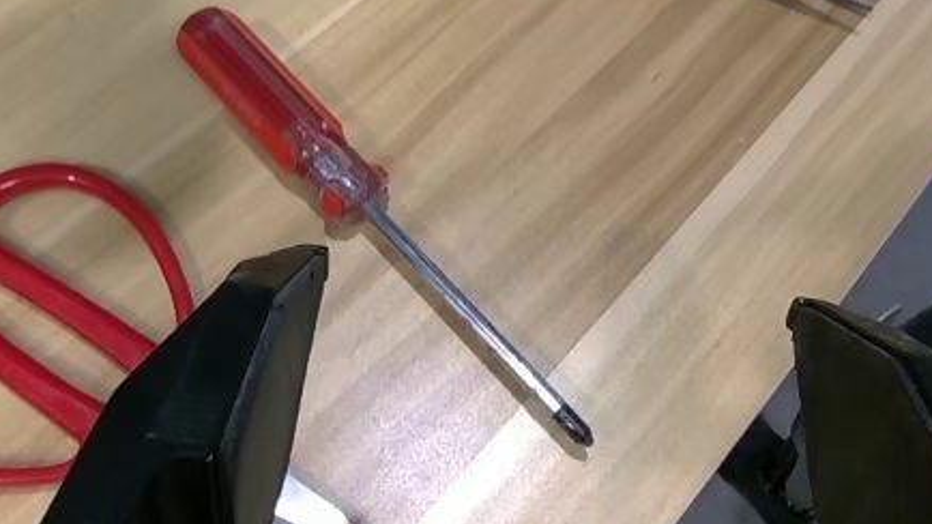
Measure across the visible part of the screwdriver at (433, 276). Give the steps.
Actual size ≈ 17.9 cm
Edge pixels: (188, 19), (591, 442)
Size in pixels = sqrt((591 - 188)^2 + (442 - 19)^2) = 584 px
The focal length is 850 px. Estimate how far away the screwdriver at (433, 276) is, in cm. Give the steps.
Depth = focal length * actual size / size in pixels = 850 * 17.9 / 584 = 26.1 cm
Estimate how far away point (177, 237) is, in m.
0.262
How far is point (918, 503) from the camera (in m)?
0.087
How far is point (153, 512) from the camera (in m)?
0.078
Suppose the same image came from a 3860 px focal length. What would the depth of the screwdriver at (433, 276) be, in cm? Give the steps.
Depth = focal length * actual size / size in pixels = 3860 * 17.9 / 584 = 118.3 cm
